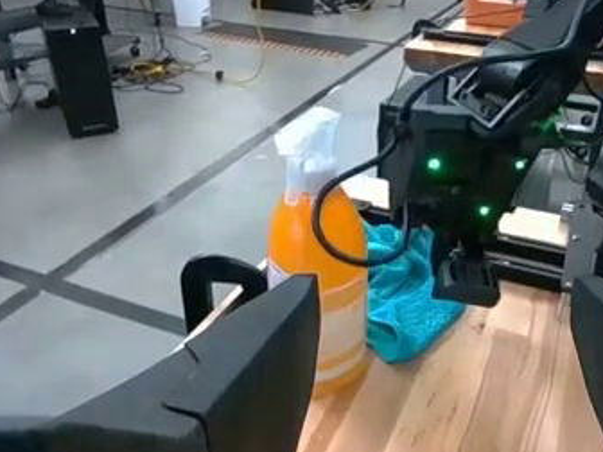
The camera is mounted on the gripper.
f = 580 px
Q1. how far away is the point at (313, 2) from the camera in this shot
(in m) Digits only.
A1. 5.61

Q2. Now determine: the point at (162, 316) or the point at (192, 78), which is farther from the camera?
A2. point at (192, 78)

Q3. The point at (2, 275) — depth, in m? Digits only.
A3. 2.26

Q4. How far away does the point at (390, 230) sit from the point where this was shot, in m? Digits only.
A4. 0.72

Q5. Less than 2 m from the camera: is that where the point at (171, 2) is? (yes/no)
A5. No

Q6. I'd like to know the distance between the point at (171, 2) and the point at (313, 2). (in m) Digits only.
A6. 1.29

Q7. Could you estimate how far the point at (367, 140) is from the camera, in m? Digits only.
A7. 3.23

